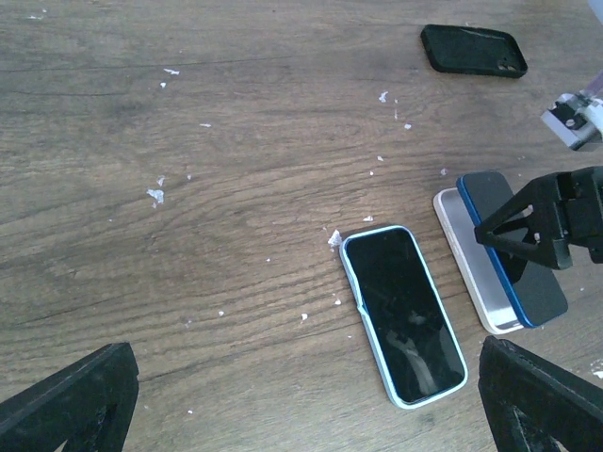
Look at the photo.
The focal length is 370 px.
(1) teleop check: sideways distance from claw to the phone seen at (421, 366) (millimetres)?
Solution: right 97 mm
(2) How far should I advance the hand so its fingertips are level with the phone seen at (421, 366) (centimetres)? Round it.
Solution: 16 cm
